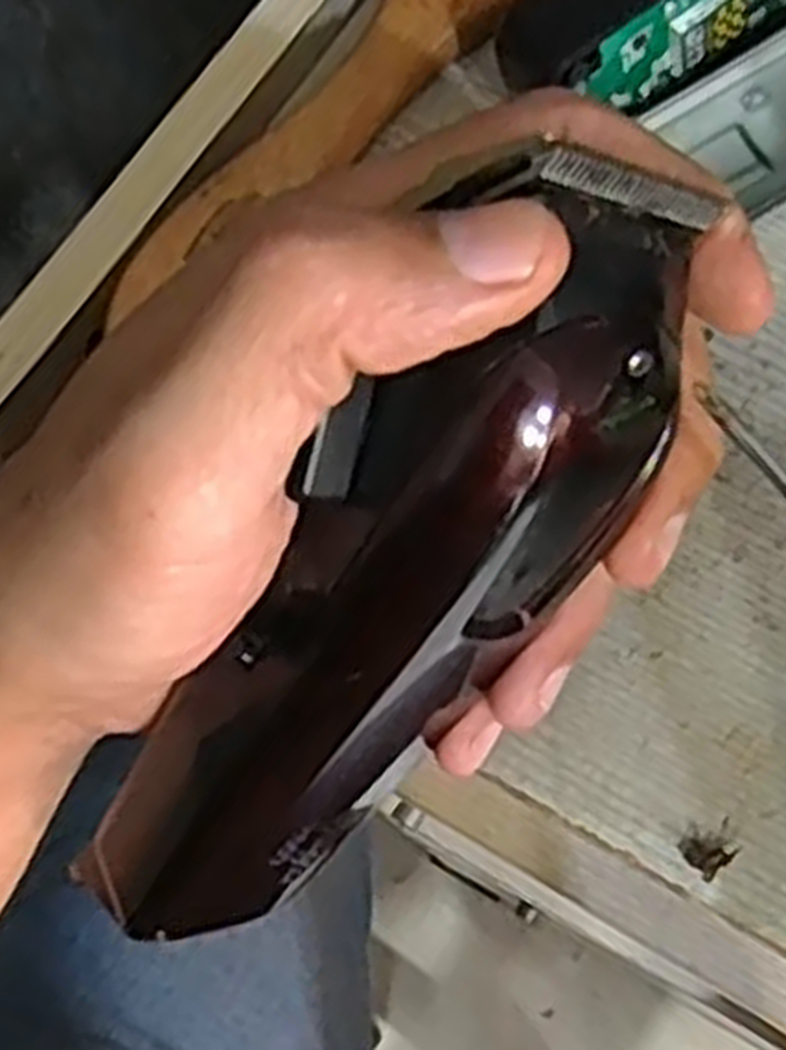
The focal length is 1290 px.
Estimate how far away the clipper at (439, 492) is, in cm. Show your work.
Edge pixels: (595, 150), (179, 938)
Real span ~ 14.6 cm
Span in pixels = sqrt((595 - 179)**2 + (938 - 150)**2) = 891 px
Distance = focal length * real span / span in pixels = 1290 * 14.6 / 891 = 21.1 cm
